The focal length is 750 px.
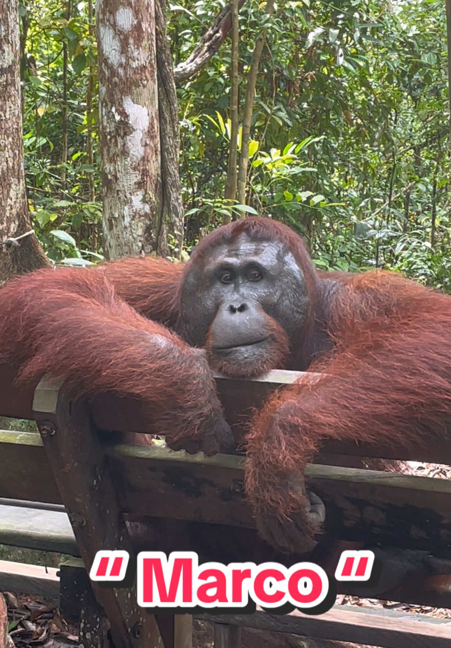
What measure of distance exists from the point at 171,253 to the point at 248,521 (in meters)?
2.27

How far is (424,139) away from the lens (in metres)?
6.93

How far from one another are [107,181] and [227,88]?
7.25 feet

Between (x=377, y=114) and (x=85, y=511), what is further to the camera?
(x=377, y=114)

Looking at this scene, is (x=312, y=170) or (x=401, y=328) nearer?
(x=401, y=328)

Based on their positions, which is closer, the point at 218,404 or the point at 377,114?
the point at 218,404

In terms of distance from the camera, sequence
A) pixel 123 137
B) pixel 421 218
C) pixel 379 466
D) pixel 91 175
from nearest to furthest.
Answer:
pixel 379 466 → pixel 123 137 → pixel 91 175 → pixel 421 218

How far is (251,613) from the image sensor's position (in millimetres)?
1841

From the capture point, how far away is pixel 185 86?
209 inches

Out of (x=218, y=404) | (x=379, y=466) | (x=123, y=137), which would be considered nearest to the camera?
(x=218, y=404)

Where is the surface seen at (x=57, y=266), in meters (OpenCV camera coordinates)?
(-0.56, -0.19, 2.47)

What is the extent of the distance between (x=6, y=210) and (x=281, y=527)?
1.94 metres

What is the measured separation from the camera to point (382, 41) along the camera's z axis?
207 inches

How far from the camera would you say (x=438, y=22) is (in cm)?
608

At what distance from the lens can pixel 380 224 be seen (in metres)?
6.44

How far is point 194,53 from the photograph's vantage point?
14.4ft

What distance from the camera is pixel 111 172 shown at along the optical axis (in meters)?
3.23

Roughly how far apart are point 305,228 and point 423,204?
2.11 m

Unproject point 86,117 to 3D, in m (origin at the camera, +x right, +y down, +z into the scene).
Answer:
(-0.99, -1.47, 5.34)

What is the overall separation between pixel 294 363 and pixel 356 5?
3.77 metres

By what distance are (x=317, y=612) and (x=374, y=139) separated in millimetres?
4943

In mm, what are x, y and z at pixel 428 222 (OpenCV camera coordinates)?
(1971, -984, 7246)

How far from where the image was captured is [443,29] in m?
5.97
